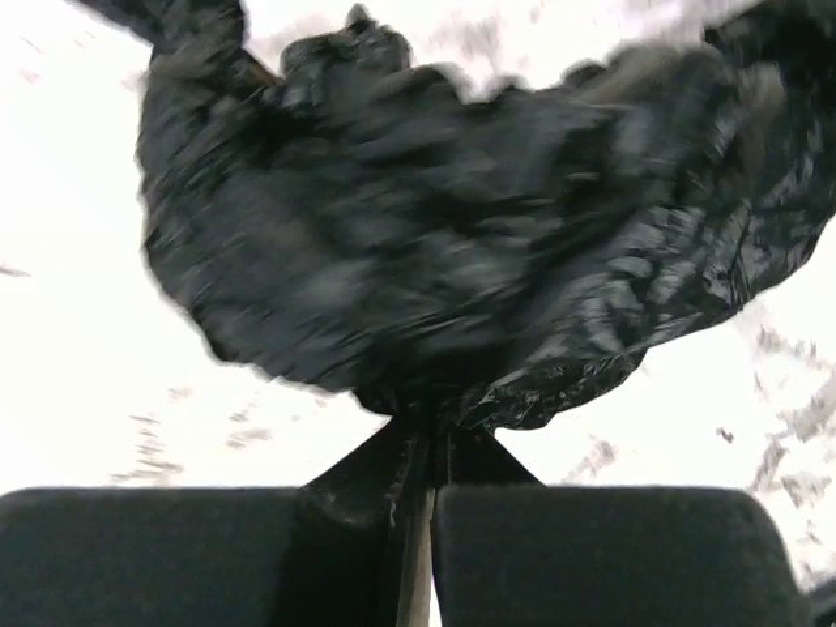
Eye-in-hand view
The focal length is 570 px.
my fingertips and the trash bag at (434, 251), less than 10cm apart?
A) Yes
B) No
A
